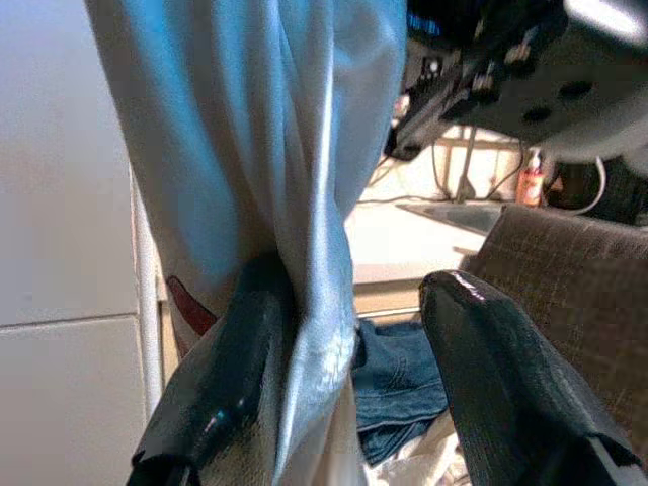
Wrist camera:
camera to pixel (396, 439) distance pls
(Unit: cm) I'd estimate 42.6cm.
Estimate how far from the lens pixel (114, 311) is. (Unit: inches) 10.3in or so.
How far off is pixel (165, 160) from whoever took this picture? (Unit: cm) Estimated at 8.6cm.
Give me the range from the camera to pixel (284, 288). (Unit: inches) That's 3.2in.
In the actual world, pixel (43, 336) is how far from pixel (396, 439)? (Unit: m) Somewhere around 0.335m.
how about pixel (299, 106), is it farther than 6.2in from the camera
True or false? false
